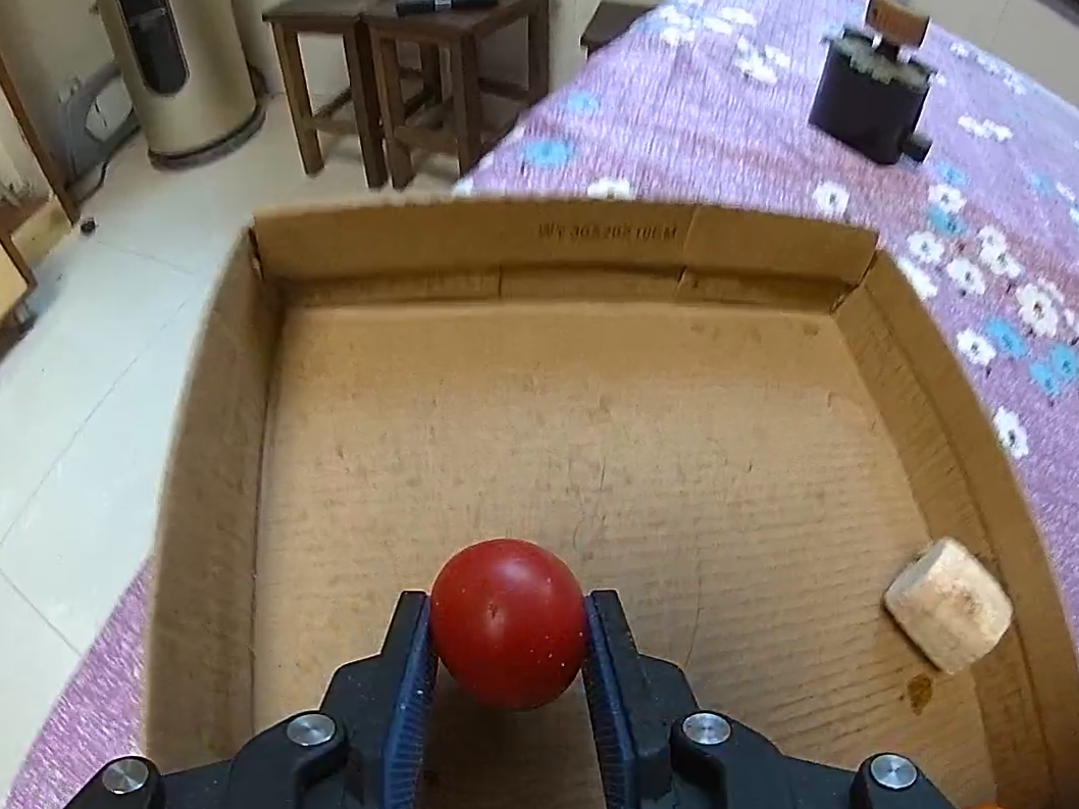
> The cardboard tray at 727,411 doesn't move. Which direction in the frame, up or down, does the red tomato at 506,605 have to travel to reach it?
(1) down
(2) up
2
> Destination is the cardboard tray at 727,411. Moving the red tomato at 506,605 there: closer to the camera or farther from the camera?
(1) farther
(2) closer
1
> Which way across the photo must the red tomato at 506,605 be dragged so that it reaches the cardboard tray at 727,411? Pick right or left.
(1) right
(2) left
1
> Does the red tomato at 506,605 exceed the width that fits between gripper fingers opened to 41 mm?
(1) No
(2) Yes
1
